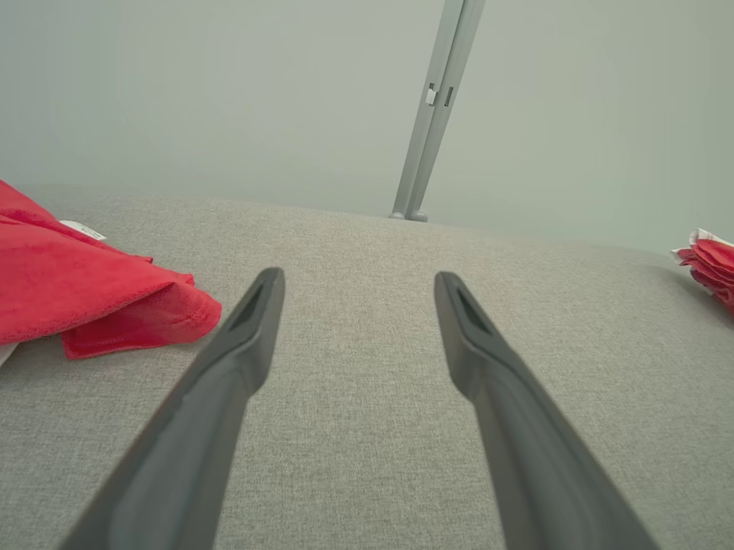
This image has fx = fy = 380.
Input: In this picture, how far from the camera is the point at (348, 264)?
[A] 1.5 inches [B] 3.1 inches [C] 13.6 inches [D] 6.5 inches
Output: C
Input: In this picture, how far from the camera is the point at (696, 253)?
[A] 65.1 inches [B] 18.4 inches [C] 34.6 inches
Output: B
Input: Depth-wise, the point at (466, 477) or the point at (488, 53): which comes first?
[A] the point at (466, 477) [B] the point at (488, 53)
Output: A
